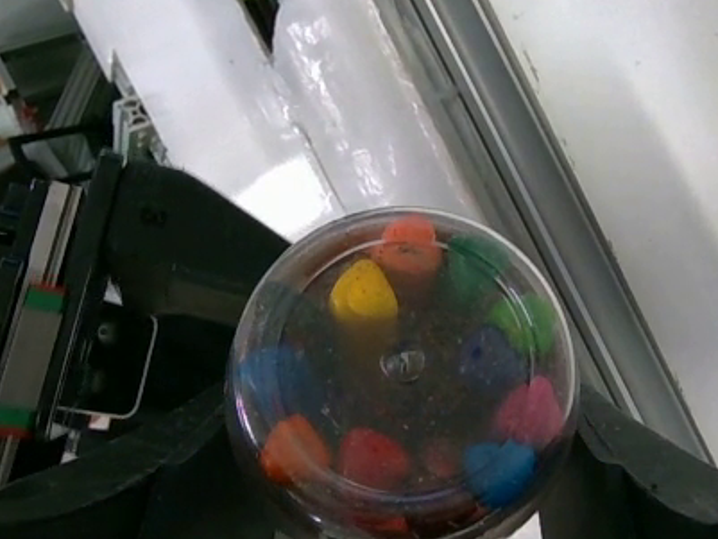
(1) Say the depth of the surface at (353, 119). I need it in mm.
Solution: 391 mm.
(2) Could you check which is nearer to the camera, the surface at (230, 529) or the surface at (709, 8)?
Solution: The surface at (230, 529).
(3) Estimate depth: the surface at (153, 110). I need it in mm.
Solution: 786 mm.
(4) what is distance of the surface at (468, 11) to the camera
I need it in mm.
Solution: 281 mm.
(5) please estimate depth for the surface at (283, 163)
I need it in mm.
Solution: 520 mm.
